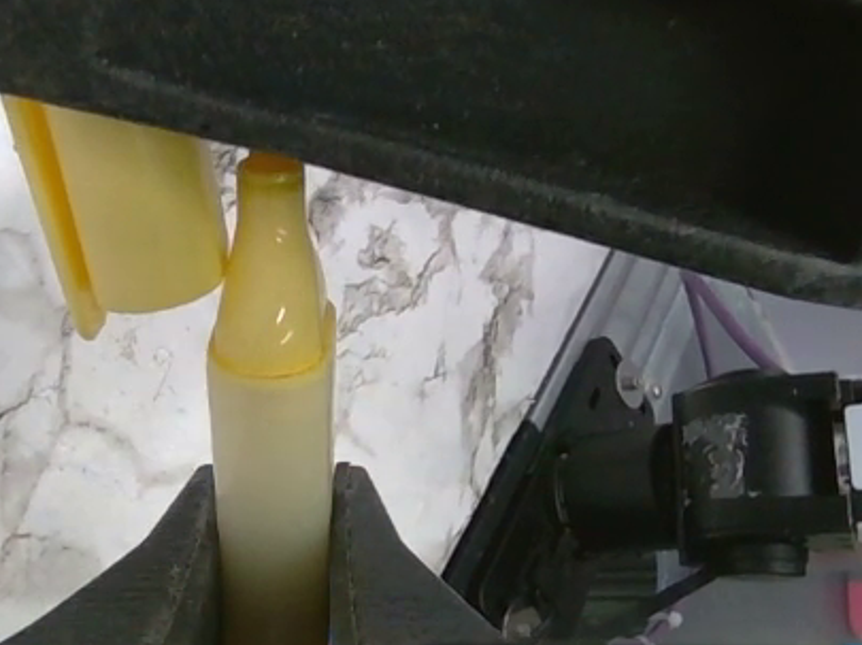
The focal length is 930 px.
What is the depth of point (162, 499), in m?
0.33
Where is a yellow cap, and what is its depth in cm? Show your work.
Location: (122, 177)
Edges: (42, 219), (212, 165)
Apparent size = sqrt((212 - 42)^2 + (219 - 165)^2) = 178 px
Real size: about 1.9 cm
Depth = focal length * real size / apparent size = 930 * 1.9 / 178 = 9.9 cm
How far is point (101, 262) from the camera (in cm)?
9.8
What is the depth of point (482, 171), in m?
0.08
